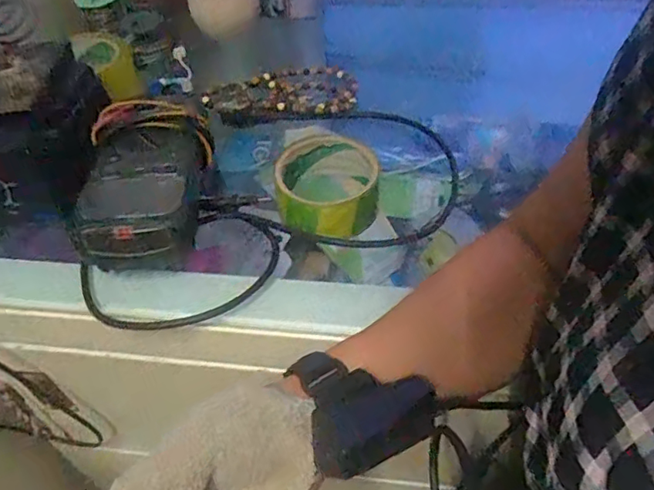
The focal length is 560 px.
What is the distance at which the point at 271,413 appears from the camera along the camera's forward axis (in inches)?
11.84

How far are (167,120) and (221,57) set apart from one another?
0.285 meters

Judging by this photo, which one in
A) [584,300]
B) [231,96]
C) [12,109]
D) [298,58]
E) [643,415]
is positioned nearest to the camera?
[643,415]

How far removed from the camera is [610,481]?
201 mm

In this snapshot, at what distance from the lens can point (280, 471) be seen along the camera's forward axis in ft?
0.984

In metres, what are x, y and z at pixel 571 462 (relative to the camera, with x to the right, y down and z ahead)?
(0.097, 0.086, 0.221)

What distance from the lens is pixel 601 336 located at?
224 mm

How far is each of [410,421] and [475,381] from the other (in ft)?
0.151

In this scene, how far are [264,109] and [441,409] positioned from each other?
1.189 ft

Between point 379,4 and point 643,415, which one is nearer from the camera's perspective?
point 643,415

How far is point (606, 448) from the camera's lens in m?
0.204

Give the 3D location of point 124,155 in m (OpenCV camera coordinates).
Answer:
(-0.174, -0.077, 0.481)

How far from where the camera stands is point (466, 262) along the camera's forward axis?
0.375 metres

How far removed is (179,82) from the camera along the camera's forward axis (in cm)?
58.9

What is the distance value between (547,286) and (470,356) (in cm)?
6.7

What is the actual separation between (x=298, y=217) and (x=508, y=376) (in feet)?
0.759

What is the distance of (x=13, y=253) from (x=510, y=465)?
1.408 feet

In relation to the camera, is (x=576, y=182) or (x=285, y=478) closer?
(x=285, y=478)

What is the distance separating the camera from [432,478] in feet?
1.006

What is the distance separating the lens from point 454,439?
12.36 inches

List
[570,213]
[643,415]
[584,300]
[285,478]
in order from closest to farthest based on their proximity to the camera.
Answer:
[643,415] < [584,300] < [285,478] < [570,213]

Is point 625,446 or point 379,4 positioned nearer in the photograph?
point 625,446

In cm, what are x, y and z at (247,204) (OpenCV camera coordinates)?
(-6.9, -3.5, 48.1)
